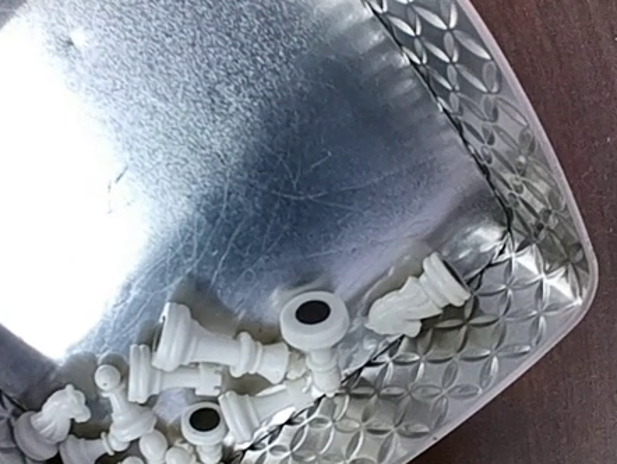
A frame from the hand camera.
<question>is point (x=610, y=199) further away than 10 inches from cam
Return JSON.</question>
<answer>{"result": false}</answer>
<question>Depth reading at point (x=43, y=171), in inches? Round it. Return JSON.</question>
<answer>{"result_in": 5}</answer>
<question>How far does point (x=602, y=417) lie from the point of view of this shot, in inches? Round it. Return JSON.</question>
<answer>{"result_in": 8}</answer>
<question>Which one is more in the foreground, point (x=529, y=414) or point (x=76, y=445)? Return JSON.</question>
<answer>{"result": "point (x=76, y=445)"}</answer>
<question>For this image, determine the depth of point (x=542, y=53). (in inches) Round it. Return JSON.</question>
<answer>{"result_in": 5}</answer>
<question>From the camera, how far is point (x=151, y=112), in inches? Round it. Return JSON.</question>
<answer>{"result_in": 5}</answer>
